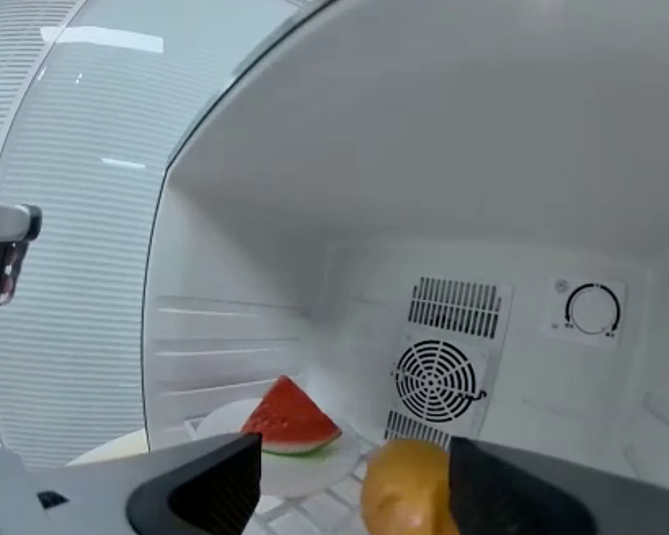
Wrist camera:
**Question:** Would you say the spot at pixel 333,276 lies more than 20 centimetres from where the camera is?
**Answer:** yep

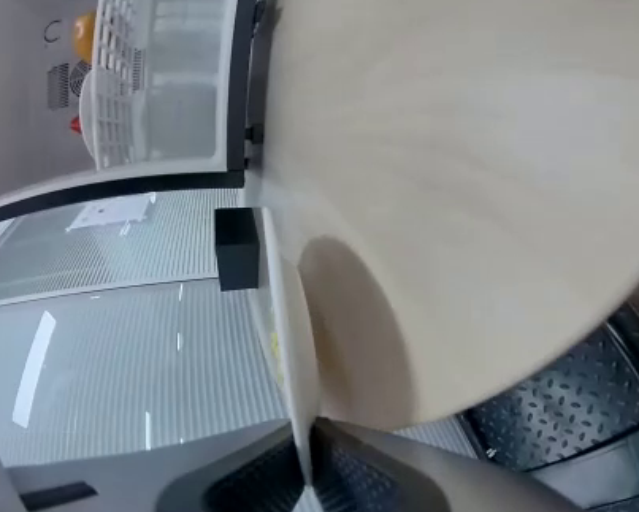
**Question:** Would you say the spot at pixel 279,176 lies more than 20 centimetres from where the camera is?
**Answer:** yep

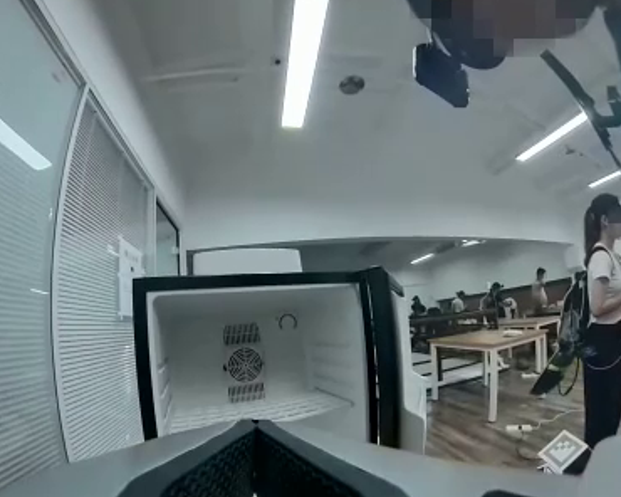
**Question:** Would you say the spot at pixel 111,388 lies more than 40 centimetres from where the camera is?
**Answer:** yep

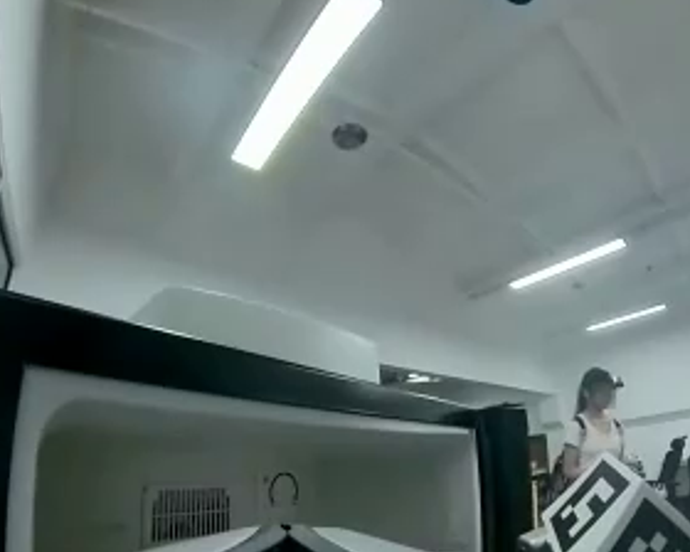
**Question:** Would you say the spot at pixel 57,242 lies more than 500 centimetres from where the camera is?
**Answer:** nope

